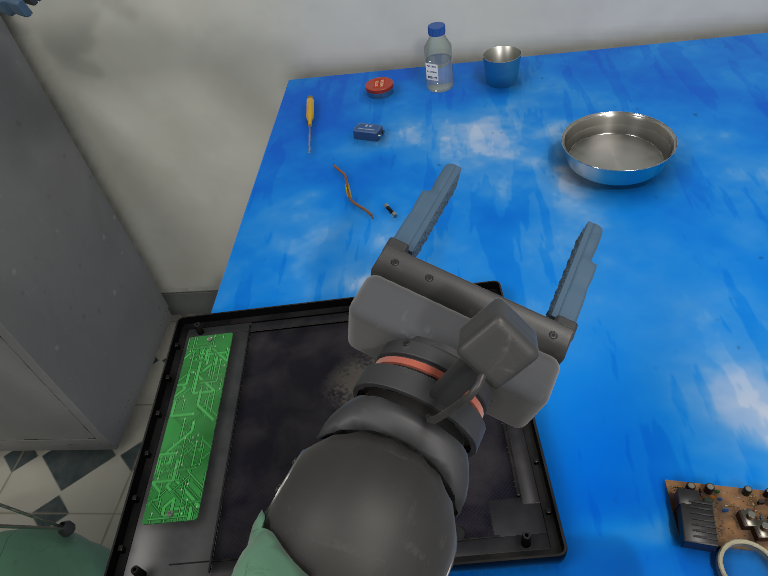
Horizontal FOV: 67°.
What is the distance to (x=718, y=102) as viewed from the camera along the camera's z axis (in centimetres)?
90.6

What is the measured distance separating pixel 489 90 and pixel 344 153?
29.5cm

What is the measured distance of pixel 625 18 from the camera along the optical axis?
3.501 ft

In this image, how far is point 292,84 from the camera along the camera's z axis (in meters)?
1.14

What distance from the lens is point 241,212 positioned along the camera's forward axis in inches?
57.07

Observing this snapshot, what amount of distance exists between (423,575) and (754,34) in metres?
1.19

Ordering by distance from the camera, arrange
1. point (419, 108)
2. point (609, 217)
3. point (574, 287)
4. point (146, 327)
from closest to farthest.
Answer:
point (574, 287), point (609, 217), point (419, 108), point (146, 327)

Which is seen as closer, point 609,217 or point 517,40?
point 609,217

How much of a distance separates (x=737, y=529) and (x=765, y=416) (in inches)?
4.80

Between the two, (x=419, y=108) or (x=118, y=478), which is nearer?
(x=419, y=108)

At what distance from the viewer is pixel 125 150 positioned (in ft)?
4.39

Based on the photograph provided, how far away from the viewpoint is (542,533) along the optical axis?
1.580ft

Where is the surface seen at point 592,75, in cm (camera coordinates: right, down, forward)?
(36.5, -37.2, 101.5)

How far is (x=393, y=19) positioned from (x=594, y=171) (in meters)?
0.54

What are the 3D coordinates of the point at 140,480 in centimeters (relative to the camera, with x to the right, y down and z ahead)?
(-23.6, 18.6, 56.1)

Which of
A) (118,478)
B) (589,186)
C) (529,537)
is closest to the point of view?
(529,537)

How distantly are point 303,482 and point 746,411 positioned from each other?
1.561 ft

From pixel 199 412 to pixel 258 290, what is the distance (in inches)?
7.47

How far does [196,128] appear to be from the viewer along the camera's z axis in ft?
4.21

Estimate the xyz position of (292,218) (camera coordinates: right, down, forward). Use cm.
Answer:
(-13.2, -10.0, 83.8)

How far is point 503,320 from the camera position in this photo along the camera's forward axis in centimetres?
21.8

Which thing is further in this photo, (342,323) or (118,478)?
(118,478)

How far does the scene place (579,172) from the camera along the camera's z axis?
2.618 feet
